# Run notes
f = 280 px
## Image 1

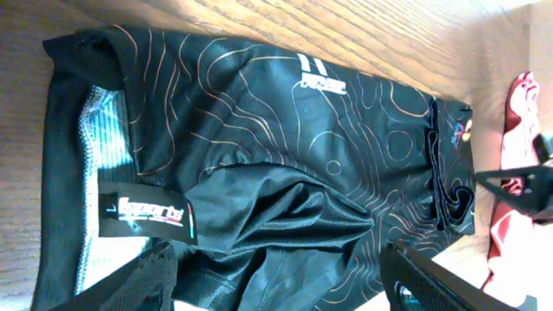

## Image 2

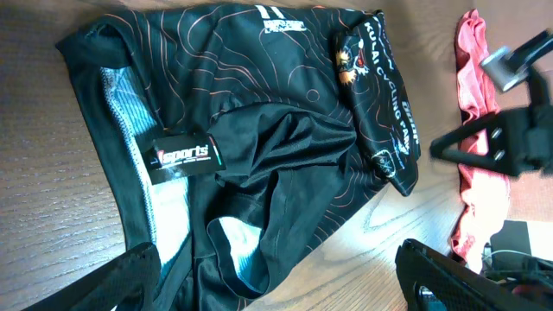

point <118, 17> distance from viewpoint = 18.4 cm
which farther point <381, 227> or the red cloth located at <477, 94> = The red cloth located at <477, 94>
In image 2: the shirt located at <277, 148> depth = 25.4 cm
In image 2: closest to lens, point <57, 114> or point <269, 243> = Point <57, 114>
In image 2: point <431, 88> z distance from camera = 54.4 cm
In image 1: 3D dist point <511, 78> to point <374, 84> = 60.7 cm
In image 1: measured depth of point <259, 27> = 21.1 cm
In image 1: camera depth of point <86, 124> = 13.1 cm
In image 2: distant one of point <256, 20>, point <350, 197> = Point <350, 197>
